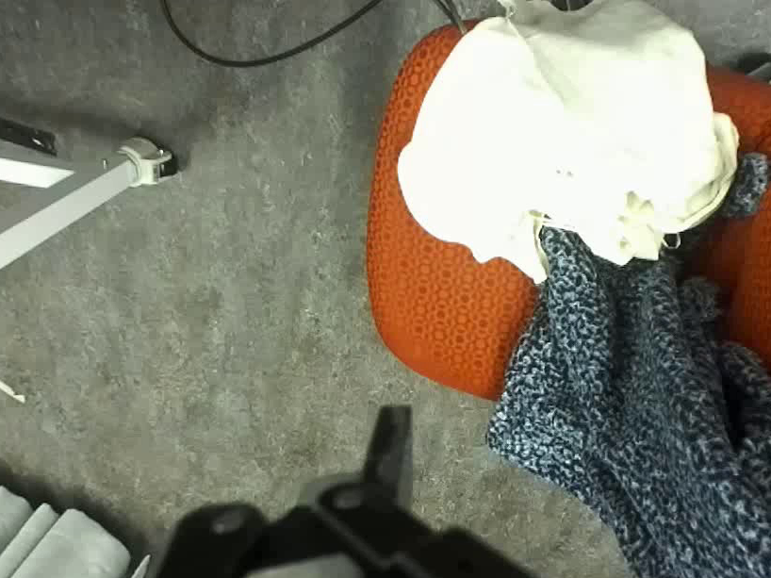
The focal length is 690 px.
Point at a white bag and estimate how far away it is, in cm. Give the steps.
Position in the image: (561, 141)
Endpoints: (444, 63), (706, 215)
Span in pixels = √((706 - 444)² + (215 - 63)²) = 303 px
Real span ≈ 34.1 cm
Distance = focal length × real span / span in pixels = 690 × 34.1 / 303 = 77.7 cm
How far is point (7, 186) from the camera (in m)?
1.57
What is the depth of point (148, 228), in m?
1.59
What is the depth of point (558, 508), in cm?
181.3
